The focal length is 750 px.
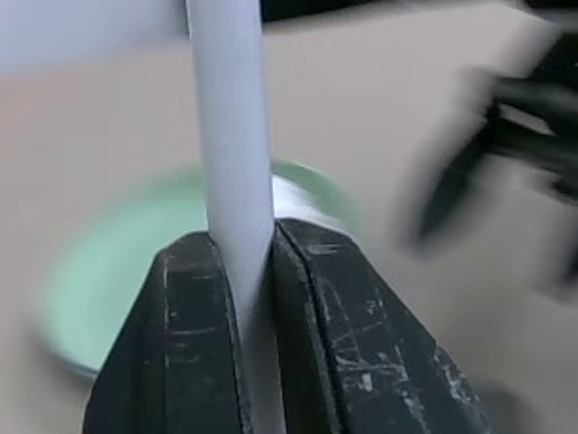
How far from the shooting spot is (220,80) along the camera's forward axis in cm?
9.1

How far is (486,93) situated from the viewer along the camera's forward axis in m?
0.319

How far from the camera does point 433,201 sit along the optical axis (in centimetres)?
33.6

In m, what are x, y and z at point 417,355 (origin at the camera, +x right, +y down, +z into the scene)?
(0.011, 0.012, 0.071)

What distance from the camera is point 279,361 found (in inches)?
3.47

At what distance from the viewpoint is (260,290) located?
0.093 meters

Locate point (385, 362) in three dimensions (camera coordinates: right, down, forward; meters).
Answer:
(0.008, 0.013, 0.070)

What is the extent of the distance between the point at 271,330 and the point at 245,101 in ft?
0.092

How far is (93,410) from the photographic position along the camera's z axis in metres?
0.066

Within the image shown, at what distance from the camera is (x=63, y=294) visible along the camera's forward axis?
428 mm

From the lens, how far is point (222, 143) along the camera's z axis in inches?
3.63

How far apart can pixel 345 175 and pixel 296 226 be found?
40.3 cm

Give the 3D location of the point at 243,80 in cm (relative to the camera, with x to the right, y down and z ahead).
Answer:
(-0.6, -1.7, 9.2)

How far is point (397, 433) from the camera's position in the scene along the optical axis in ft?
0.209
